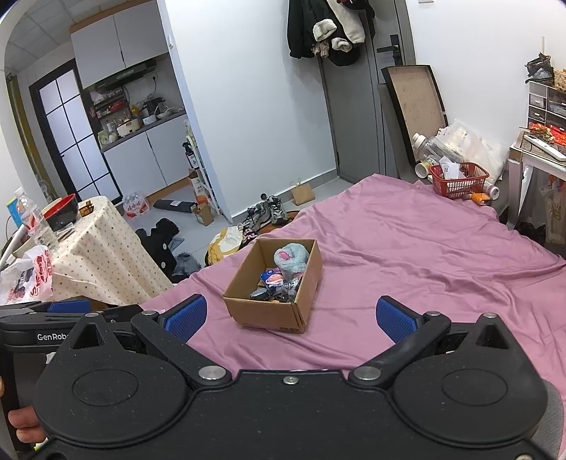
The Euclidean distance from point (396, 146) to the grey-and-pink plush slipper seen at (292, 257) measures 66 cm.
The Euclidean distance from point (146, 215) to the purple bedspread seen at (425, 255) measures 233 cm.
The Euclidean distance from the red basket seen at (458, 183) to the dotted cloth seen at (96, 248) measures 113 cm.
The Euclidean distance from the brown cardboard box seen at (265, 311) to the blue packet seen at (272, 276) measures 13 cm.
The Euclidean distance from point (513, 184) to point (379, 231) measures 47 cm.
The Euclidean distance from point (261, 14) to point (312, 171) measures 117 cm.
